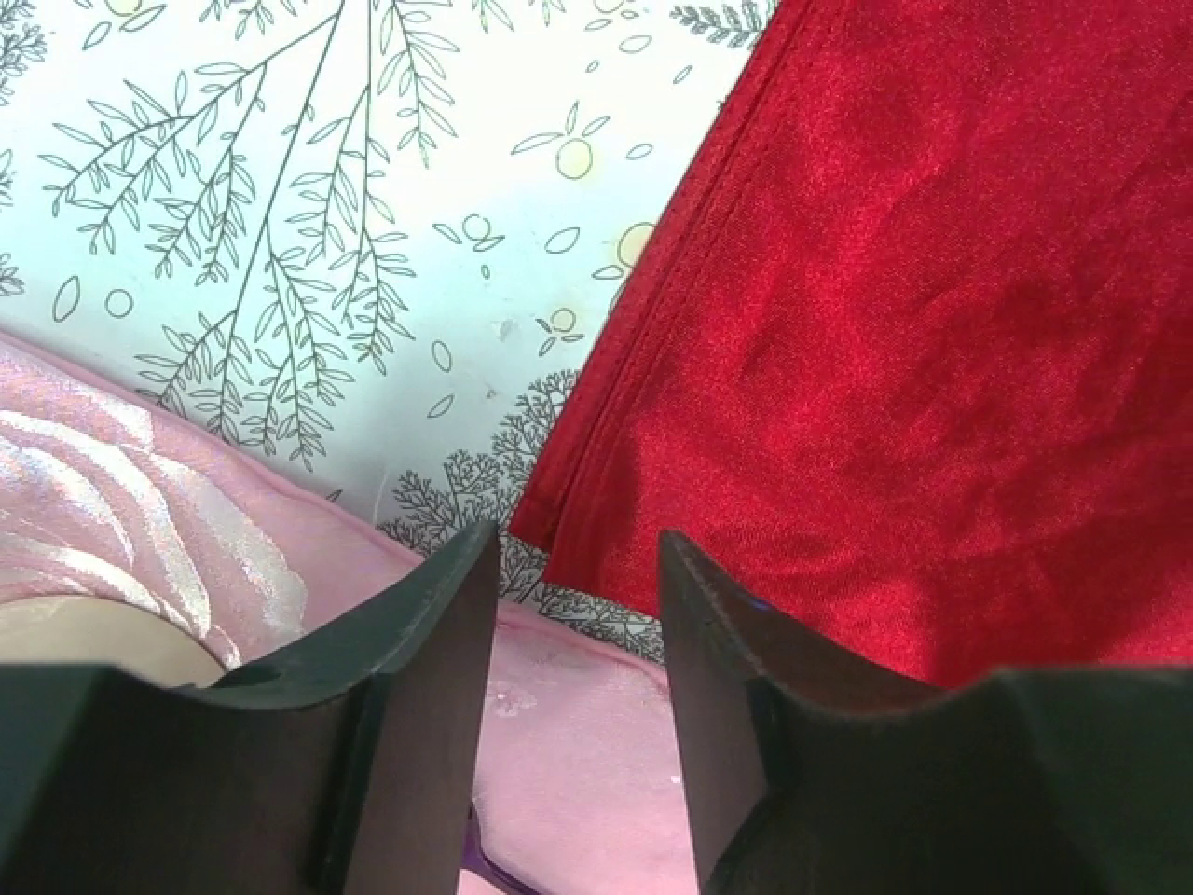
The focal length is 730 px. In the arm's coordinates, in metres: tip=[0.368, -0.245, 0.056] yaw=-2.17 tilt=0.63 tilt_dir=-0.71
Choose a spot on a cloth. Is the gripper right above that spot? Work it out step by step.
Cloth: at (888, 368)
Going straight down, the gripper lands at: (565, 492)
Gap right in the image ≈ 0.079 m
Gap up in the image ≈ 0.031 m
Image right, in the arm's axes = (cos(yaw), sin(yaw)) = (cos(-2.17), sin(-2.17)) = (-0.564, -0.826)
Image up, in the arm's axes = (-sin(yaw), cos(yaw)) = (0.826, -0.564)
Move = gap right × image right + gap up × image up = 0.079 × (-0.564, -0.826) + 0.031 × (0.826, -0.564) = (-0.019, -0.083) m
Target = tip + move = (0.368, -0.245) + (-0.019, -0.083) = (0.349, -0.328) m
Distance to move = √((-0.019)² + (-0.083)²) = 0.085 m
Lined up (within 0.02 m)? 0.085 ≥ 0.02, so no
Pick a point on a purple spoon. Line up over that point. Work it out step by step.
Purple spoon: at (478, 862)
Going straight down, the gripper lands at: (565, 492)
Gap right in the image ≈ -0.025 m
Gap up in the image ≈ -0.108 m
Image right, in the arm's axes = (cos(yaw), sin(yaw)) = (cos(-2.17), sin(-2.17)) = (-0.564, -0.826)
Image up, in the arm's axes = (-sin(yaw), cos(yaw)) = (0.826, -0.564)
Move = gap right × image right + gap up × image up = -0.025 × (-0.564, -0.826) + (-0.108) × (0.826, -0.564) = (-0.075, 0.082) m
Target = tip + move = (0.368, -0.245) + (-0.075, 0.082) = (0.293, -0.163) m
Distance to move = √((-0.075)² + 0.082²) = 0.111 m
Lined up before the move (within 0.02 m)? 0.111 ≥ 0.02, so no
